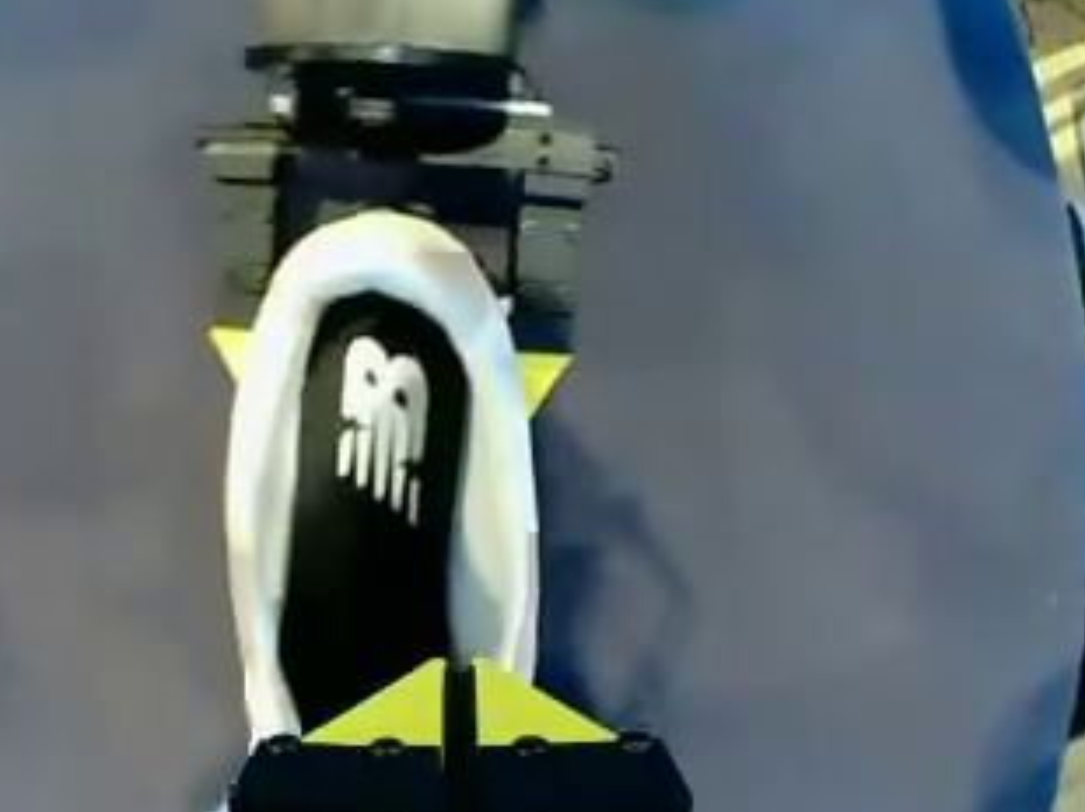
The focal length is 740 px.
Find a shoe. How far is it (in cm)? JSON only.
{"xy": [379, 512], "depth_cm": 24.9}
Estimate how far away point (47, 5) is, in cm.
31.3
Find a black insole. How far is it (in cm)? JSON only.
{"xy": [386, 383], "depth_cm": 25.1}
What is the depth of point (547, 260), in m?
0.232
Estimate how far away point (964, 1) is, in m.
0.324
